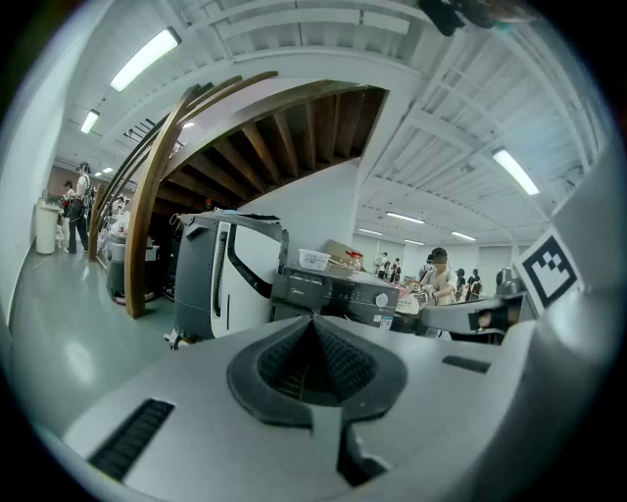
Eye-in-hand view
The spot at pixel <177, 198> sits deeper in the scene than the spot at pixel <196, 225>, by 48.5 centimeters.
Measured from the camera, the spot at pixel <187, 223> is 75.5 centimeters away.
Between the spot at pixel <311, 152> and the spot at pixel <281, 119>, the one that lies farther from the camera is the spot at pixel <311, 152>.
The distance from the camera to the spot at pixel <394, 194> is 310.9 centimeters.
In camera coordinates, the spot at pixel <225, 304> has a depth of 77.6 centimeters.
